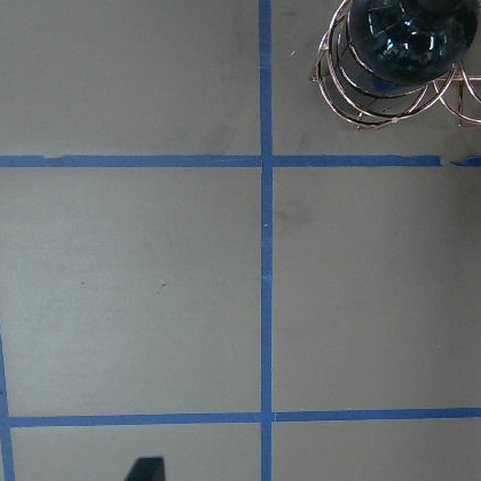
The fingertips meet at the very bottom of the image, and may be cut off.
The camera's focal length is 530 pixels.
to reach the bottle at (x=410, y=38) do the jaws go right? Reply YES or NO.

YES.

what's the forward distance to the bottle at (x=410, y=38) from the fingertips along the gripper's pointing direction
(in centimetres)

13.4 cm.

